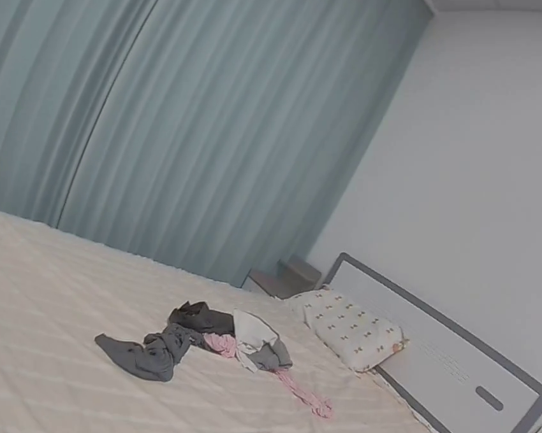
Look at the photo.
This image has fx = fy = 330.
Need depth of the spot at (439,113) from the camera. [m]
2.09

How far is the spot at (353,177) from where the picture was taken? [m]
2.44

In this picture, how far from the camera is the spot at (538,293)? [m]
1.27

